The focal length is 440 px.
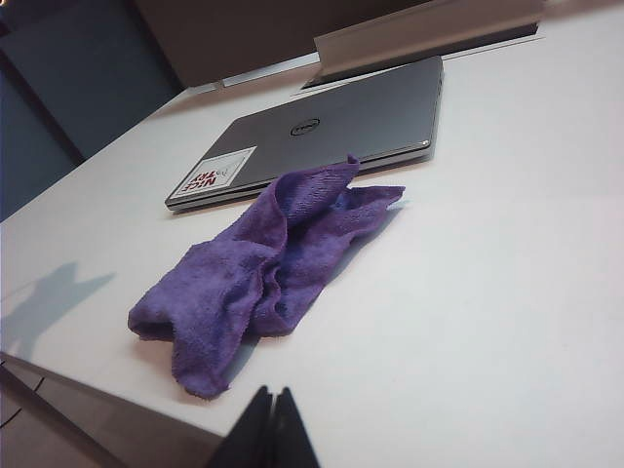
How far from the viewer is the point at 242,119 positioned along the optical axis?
0.69m

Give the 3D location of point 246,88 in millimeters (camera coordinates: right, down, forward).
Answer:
(-153, -310, 954)

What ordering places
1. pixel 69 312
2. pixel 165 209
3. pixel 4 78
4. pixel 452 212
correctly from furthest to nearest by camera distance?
pixel 4 78, pixel 165 209, pixel 69 312, pixel 452 212

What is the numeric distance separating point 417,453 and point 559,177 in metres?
0.23

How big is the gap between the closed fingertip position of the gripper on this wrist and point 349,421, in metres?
0.15

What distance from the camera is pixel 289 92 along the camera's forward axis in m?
0.80

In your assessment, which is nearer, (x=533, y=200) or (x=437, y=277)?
(x=437, y=277)

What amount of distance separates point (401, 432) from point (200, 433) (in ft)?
0.41

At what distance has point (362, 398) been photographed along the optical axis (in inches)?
9.54

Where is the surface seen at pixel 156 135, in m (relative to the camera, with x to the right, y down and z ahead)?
(-0.338, -0.205, 0.934)

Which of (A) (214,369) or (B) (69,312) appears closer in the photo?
(A) (214,369)

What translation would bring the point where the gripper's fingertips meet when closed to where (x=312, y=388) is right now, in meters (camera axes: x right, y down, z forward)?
(0.006, 0.054, 0.164)

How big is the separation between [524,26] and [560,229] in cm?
43.8

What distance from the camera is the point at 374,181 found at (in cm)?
42.3

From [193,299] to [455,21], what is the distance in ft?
1.97

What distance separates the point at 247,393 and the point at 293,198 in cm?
15.9

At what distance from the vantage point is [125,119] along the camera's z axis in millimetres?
1903

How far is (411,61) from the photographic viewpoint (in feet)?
2.23

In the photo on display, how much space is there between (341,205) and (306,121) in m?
0.21

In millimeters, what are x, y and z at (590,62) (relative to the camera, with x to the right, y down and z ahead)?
(273, -170, 445)

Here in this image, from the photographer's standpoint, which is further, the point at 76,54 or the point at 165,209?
the point at 76,54

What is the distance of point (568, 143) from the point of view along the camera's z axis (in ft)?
1.16

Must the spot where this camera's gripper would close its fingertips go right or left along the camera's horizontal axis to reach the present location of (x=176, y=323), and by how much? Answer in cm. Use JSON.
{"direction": "left", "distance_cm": 8.4}

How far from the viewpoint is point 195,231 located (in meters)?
0.49

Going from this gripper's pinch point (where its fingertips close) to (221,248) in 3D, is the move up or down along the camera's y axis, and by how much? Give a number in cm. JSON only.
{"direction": "up", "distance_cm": 2.5}

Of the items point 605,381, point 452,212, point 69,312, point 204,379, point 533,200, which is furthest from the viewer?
point 69,312

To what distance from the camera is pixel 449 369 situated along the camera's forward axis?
236 millimetres
